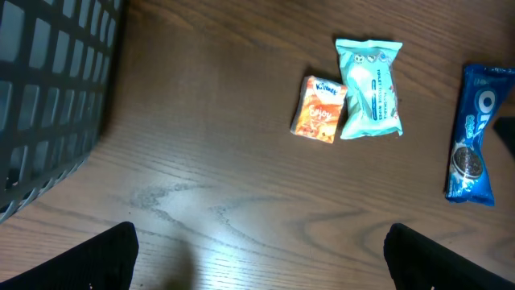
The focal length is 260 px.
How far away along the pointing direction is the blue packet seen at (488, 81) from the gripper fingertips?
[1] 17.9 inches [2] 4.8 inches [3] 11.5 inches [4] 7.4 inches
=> 3
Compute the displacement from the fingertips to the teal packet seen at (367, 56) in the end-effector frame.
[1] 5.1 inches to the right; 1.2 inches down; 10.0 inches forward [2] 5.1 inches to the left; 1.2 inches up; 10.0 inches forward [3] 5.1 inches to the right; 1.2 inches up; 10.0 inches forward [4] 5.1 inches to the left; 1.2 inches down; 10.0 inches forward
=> 3
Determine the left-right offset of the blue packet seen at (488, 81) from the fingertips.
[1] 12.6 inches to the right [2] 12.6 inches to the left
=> 1
